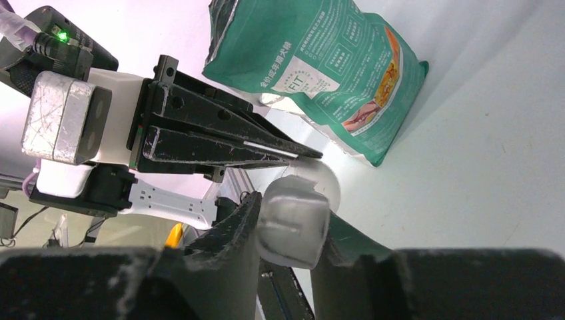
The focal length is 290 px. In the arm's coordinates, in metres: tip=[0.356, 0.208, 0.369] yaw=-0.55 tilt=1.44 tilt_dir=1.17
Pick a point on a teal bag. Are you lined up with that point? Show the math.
Teal bag: pixel (316, 53)
Spot straight below the gripper: (493, 262)
Offset right in the picture: about -0.047 m
Offset up in the picture: about 0.216 m
Picture right, in the arm's axes = (cos(yaw), sin(yaw)) = (cos(-0.55), sin(-0.55)) = (0.853, -0.523)
Picture up, in the arm's axes = (-sin(yaw), cos(yaw)) = (0.523, 0.853)
Move = offset right * picture right + offset up * picture up = -0.047 * (0.853, -0.523) + 0.216 * (0.523, 0.853) = (0.073, 0.209) m
Target = tip + move = (0.356, 0.208) + (0.073, 0.209) = (0.429, 0.417) m
Distance to move = sqrt(0.073^2 + 0.209^2) = 0.221 m
Lined up (within 0.02 m)? 0.221 >= 0.02, so no
